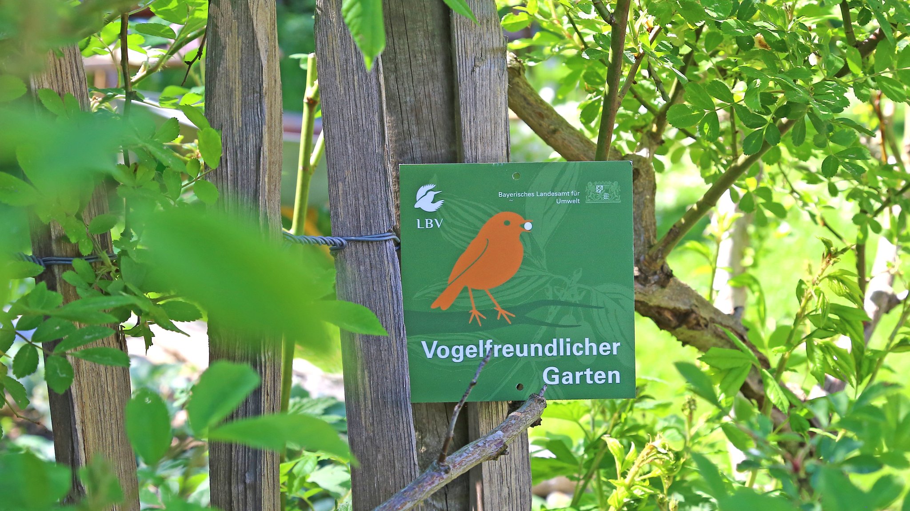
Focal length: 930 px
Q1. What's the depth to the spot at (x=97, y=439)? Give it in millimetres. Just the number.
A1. 647

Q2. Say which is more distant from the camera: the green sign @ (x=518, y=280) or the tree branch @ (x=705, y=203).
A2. tree branch

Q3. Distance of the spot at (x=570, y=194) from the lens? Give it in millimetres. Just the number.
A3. 730

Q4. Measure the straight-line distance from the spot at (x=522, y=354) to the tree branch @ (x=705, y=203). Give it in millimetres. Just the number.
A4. 322

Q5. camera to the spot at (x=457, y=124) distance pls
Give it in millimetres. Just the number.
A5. 749

